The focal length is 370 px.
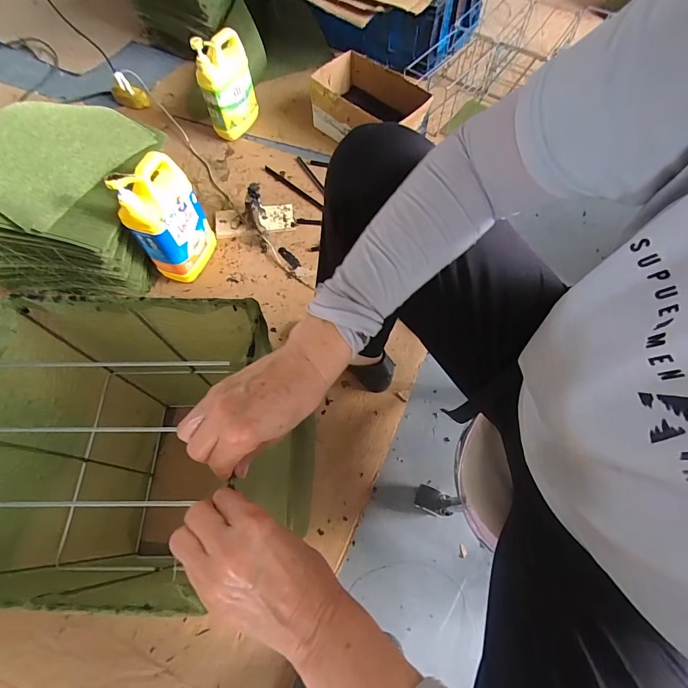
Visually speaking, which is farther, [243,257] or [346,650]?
[243,257]

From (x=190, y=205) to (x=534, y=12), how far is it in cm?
116.0

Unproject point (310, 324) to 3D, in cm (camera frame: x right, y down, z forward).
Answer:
(-2.8, -1.6, 30.4)

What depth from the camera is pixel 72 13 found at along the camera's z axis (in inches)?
50.26

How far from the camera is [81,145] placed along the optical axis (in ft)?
2.469

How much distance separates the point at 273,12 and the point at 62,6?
0.787 meters

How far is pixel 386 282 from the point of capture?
0.303 metres

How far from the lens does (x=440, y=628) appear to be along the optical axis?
1.979 ft

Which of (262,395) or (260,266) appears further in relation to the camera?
(260,266)

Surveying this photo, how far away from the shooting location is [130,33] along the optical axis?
4.052 feet

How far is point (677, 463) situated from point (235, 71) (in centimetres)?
114.1

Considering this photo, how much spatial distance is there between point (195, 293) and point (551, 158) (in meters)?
0.783

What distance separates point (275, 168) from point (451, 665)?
3.695 ft

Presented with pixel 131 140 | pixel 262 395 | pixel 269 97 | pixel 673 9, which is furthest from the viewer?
pixel 269 97

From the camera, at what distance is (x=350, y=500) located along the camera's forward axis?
26.89 inches

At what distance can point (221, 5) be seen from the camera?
106.7 cm

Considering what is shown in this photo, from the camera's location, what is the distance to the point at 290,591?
24.2cm

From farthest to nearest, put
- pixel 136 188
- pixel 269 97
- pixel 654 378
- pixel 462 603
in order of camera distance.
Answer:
pixel 269 97 → pixel 136 188 → pixel 462 603 → pixel 654 378

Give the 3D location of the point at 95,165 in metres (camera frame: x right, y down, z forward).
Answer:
(-0.487, -0.349, 0.735)

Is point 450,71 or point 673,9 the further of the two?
point 450,71

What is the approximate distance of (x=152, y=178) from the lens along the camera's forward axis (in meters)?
0.725

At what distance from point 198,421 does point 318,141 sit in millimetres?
991

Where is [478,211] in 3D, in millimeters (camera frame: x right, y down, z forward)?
(110, -108, 306)
